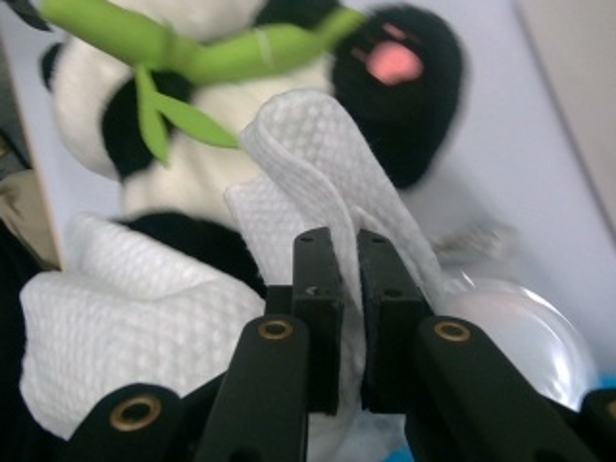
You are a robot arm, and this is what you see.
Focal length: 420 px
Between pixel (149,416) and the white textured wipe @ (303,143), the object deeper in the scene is the white textured wipe @ (303,143).
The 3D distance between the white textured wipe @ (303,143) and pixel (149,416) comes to 82mm.
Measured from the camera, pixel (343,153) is 117mm away.
